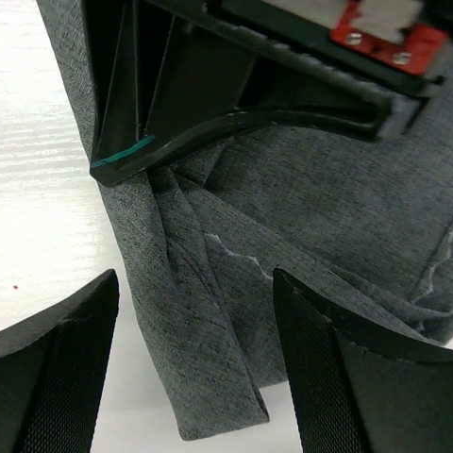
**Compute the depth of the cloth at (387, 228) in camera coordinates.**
Roughly 7.9 in

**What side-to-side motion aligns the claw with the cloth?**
Right: 4.2 in

